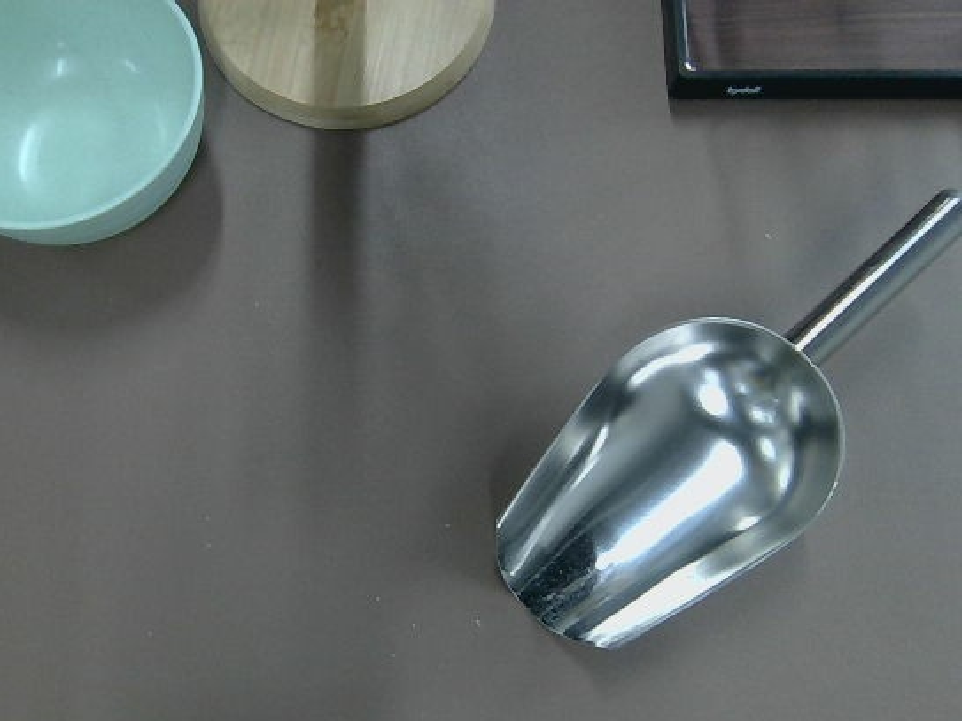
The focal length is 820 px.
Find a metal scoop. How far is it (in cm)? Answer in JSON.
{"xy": [700, 456], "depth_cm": 34.4}
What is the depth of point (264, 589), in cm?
35.6
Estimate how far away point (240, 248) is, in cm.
39.3
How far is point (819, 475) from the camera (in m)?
0.323
